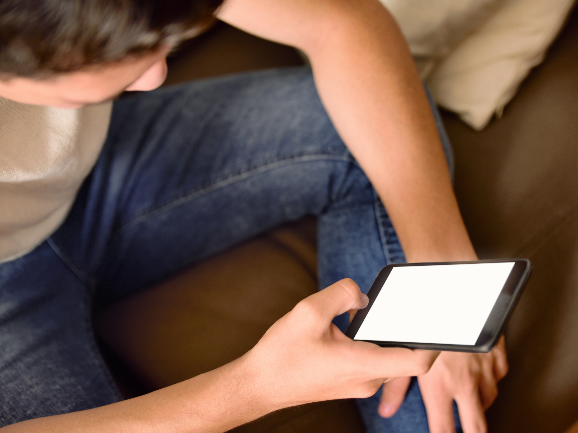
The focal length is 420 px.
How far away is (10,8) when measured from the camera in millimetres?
288

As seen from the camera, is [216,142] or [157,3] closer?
[157,3]

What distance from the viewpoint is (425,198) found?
63cm

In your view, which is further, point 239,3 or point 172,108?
point 172,108

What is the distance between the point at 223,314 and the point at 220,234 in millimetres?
141

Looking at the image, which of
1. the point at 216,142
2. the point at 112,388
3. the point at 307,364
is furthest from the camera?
the point at 216,142

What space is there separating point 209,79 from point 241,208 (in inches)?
12.2

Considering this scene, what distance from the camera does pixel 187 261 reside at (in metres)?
0.77

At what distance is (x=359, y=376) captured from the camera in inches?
17.0

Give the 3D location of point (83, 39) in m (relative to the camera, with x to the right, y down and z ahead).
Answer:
(-0.15, -0.13, 0.31)

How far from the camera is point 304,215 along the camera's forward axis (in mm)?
786

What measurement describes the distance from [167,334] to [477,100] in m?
0.70

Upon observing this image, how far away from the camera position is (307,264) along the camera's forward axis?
30.2 inches

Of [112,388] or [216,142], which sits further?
[216,142]

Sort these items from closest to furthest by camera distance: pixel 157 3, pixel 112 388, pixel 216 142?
pixel 157 3, pixel 112 388, pixel 216 142

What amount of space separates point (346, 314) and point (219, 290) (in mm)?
234

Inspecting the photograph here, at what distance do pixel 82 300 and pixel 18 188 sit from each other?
0.20 m

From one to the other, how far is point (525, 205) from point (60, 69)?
26.3 inches

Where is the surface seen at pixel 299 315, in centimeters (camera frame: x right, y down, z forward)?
(1, 10, 42)

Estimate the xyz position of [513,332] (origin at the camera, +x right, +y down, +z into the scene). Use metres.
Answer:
(0.34, 0.18, 0.64)

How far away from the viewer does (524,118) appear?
75 cm

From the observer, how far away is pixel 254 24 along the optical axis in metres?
0.66

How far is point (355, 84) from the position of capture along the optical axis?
26.2 inches
